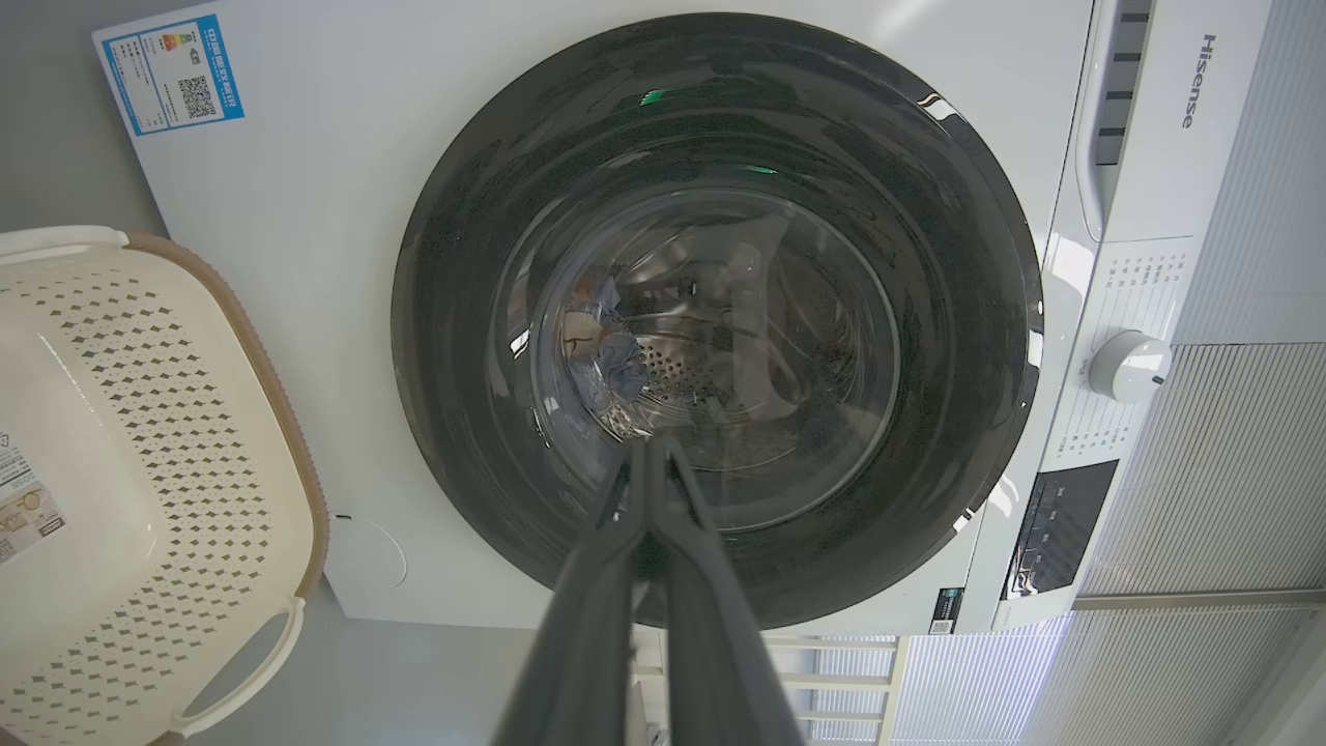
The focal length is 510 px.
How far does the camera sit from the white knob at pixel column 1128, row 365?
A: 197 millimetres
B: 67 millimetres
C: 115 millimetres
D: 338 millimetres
D: 338 millimetres
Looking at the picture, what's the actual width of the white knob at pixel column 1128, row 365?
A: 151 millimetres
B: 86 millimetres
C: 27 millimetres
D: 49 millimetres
D: 49 millimetres
